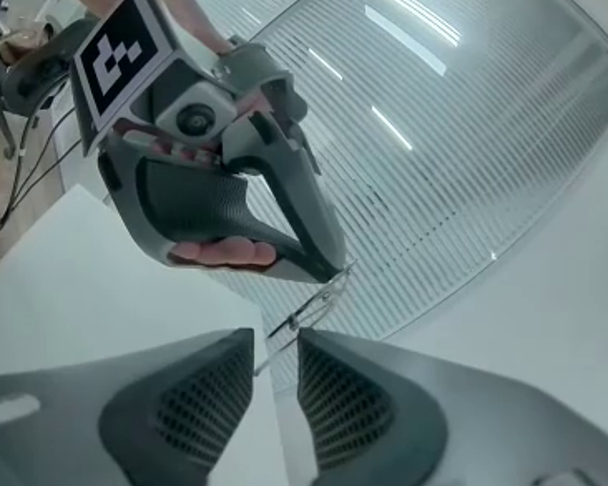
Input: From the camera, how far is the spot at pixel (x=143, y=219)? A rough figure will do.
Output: 10 cm
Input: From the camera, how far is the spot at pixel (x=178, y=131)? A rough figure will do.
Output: 10 cm
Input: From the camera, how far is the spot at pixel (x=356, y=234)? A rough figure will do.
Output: 70 cm
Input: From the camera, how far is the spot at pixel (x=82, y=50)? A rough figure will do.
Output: 6 cm
